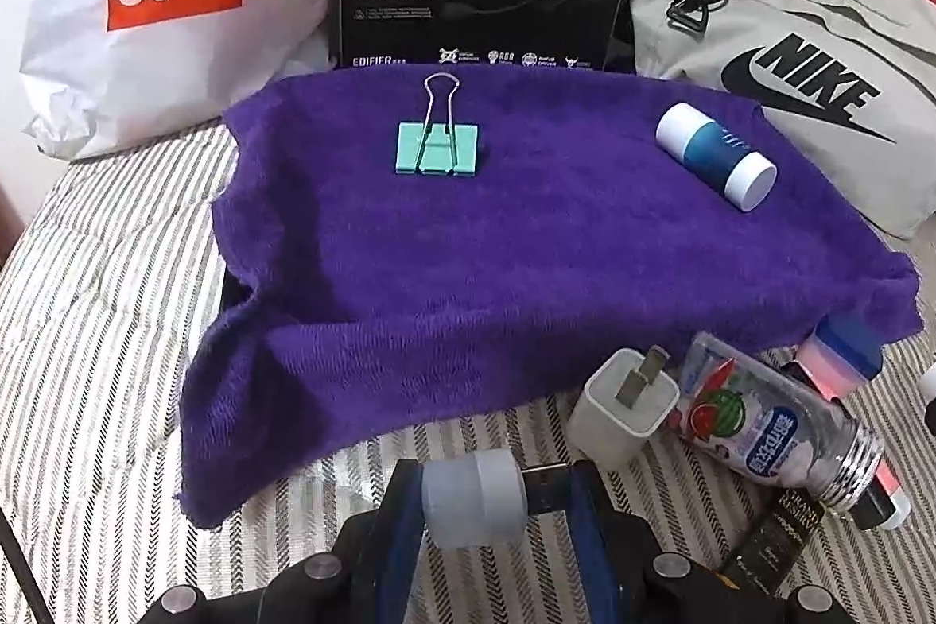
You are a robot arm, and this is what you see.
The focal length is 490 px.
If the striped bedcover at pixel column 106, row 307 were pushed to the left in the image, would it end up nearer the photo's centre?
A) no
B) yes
A
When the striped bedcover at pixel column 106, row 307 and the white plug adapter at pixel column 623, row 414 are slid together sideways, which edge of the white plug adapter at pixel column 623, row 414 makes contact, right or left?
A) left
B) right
A
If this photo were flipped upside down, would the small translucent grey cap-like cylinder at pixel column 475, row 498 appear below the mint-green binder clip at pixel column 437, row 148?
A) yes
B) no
B
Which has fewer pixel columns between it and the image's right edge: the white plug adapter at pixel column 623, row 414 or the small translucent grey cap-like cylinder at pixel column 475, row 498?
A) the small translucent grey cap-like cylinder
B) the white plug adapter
B
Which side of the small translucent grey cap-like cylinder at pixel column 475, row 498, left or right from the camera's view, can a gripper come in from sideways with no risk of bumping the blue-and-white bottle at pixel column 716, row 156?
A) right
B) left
B
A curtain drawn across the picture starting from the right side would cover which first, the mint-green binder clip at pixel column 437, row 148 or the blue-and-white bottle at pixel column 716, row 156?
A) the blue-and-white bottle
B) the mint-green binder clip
A
